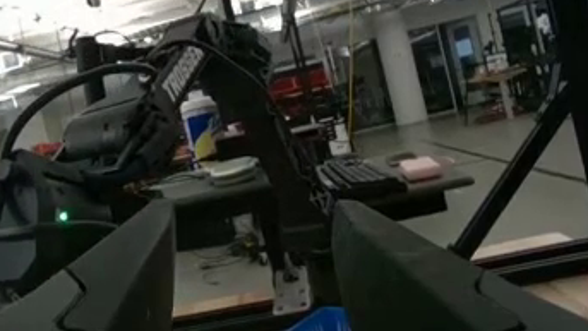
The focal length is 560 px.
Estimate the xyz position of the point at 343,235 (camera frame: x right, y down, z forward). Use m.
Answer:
(0.008, 0.012, 0.102)

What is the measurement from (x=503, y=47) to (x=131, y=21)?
3.060 metres

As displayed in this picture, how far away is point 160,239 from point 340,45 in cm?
458.8

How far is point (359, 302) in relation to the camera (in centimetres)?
9.5

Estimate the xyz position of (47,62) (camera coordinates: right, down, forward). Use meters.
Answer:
(-2.100, -0.871, 4.425)

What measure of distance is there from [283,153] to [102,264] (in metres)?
0.611

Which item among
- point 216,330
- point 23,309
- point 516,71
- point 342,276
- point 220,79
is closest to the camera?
point 23,309

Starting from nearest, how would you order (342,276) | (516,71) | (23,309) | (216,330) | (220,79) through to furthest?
1. (23,309)
2. (342,276)
3. (220,79)
4. (216,330)
5. (516,71)

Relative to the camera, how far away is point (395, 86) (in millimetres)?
4632

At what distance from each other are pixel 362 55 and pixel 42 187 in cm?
440.8

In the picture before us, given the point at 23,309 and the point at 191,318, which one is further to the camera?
the point at 191,318

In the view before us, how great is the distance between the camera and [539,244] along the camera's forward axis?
852 millimetres

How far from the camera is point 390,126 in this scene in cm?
481.0

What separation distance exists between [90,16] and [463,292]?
4862mm

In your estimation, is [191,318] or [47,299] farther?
[191,318]

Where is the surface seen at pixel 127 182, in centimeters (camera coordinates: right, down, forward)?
(-11.1, 1.2, 35.8)

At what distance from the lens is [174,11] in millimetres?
4611

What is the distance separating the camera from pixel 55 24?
4.366 meters

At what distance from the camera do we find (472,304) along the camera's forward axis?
0.071 metres

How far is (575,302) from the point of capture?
2.284ft

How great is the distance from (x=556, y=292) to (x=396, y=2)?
13.673ft

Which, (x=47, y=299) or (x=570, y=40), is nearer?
(x=47, y=299)

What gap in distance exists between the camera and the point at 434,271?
0.080 meters
